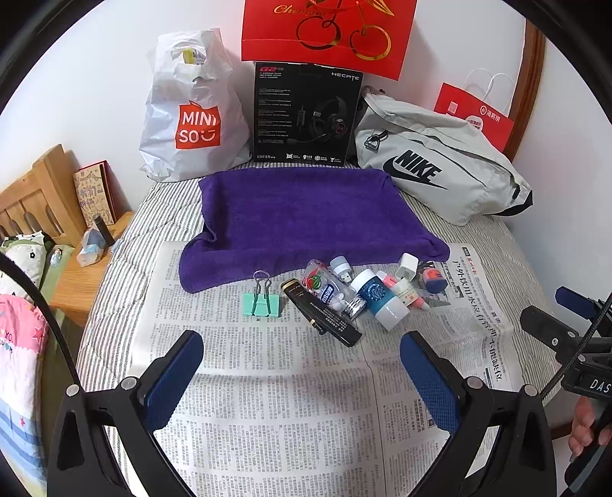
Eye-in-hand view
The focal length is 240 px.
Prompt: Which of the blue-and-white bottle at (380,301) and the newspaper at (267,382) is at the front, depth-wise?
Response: newspaper

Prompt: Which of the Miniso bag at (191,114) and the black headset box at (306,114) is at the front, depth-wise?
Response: Miniso bag

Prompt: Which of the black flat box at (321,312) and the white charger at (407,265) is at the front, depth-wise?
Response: black flat box

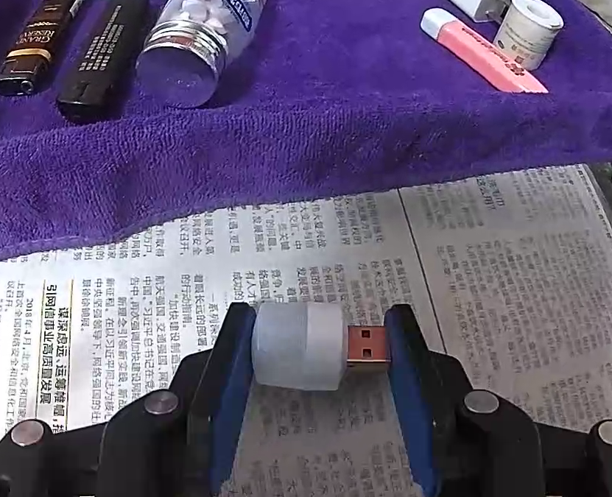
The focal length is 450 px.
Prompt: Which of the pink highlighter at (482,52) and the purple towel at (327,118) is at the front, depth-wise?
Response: purple towel

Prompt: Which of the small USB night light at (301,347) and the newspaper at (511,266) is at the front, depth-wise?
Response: small USB night light

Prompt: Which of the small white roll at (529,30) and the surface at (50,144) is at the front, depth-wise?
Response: surface at (50,144)

